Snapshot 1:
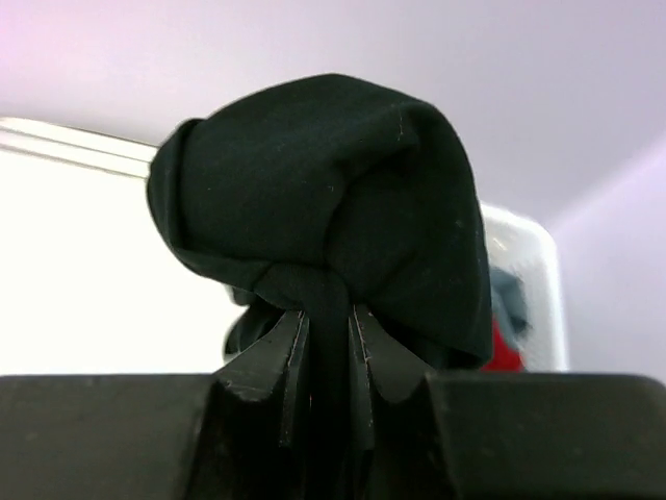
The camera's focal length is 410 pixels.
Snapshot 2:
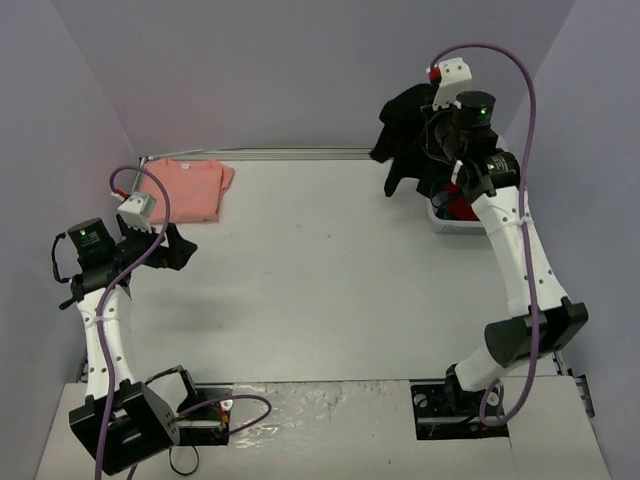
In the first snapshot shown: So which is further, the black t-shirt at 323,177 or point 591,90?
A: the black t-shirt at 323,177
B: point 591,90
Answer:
B
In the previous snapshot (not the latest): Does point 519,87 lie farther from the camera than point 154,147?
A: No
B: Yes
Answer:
A
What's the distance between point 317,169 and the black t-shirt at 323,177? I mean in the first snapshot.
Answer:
0.3 centimetres
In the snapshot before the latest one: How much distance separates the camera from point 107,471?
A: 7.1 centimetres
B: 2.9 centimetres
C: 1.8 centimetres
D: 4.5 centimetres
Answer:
B
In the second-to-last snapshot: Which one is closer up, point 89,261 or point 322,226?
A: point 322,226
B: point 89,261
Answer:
A
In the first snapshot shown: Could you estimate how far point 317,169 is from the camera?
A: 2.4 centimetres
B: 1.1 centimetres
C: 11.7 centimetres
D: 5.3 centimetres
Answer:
C
